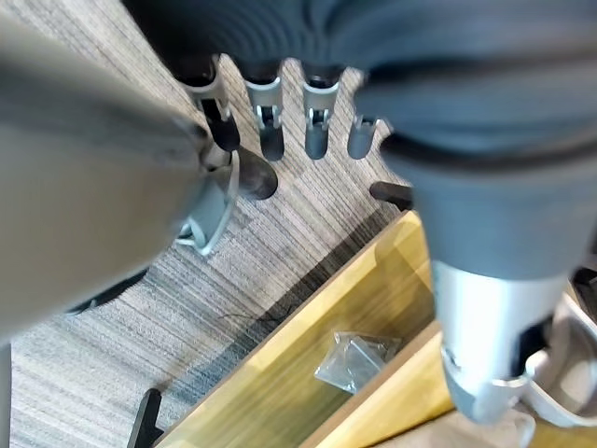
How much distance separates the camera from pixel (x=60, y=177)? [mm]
Around 87 millimeters.
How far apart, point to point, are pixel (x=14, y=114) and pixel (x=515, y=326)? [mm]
Around 141 millimeters.
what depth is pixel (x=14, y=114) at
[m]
Around 0.069 meters.
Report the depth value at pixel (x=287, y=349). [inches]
Around 17.7 inches.
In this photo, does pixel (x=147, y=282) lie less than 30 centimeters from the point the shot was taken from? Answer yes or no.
No.
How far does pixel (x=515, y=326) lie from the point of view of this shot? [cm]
Around 8.4 centimeters.
